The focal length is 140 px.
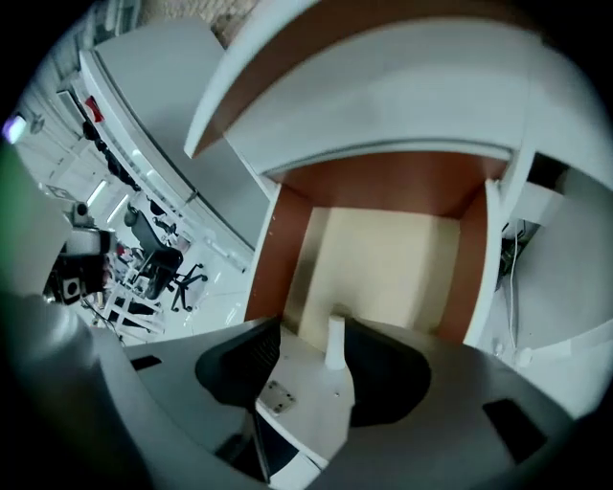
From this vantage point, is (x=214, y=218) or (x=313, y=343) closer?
(x=313, y=343)

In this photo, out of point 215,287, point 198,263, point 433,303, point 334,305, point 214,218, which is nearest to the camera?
point 433,303

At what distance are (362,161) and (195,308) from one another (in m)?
1.662

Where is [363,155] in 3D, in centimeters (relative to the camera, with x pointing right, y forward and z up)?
(5.1, 11.6, 8.3)

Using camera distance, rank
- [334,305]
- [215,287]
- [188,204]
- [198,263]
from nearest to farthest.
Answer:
[334,305]
[188,204]
[215,287]
[198,263]

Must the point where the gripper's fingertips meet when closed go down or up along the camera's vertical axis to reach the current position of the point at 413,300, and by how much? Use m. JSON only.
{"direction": "down", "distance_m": 0.035}

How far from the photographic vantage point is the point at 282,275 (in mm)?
294

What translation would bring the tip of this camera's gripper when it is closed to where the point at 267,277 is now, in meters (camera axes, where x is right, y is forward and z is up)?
(-0.072, 0.162, -0.010)

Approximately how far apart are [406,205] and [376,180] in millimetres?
73

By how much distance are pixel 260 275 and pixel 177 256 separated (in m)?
1.411

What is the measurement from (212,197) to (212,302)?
0.993 meters

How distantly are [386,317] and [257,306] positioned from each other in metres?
0.237

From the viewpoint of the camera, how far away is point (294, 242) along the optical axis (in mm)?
302

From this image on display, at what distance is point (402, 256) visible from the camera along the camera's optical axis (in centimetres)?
21.1

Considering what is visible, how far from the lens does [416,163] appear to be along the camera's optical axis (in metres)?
0.099

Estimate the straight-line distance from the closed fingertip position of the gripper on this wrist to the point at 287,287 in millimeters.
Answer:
217

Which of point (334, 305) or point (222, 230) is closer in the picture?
point (334, 305)

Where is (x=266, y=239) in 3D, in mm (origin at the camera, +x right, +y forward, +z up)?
(-75, 251, 8)

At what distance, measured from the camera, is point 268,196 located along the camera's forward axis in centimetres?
25.4

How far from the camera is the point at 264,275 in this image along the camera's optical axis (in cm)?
26.2

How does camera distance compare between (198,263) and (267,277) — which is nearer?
(267,277)

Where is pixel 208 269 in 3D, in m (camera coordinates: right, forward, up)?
(-1.026, 1.287, -0.257)

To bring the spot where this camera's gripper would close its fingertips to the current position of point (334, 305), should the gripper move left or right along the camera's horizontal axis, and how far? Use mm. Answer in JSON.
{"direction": "right", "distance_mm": 58}

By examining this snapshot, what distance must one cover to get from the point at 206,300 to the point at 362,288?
1397mm

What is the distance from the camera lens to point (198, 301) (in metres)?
1.129

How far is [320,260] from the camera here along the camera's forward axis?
0.295 m

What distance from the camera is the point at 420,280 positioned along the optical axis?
18.8 centimetres
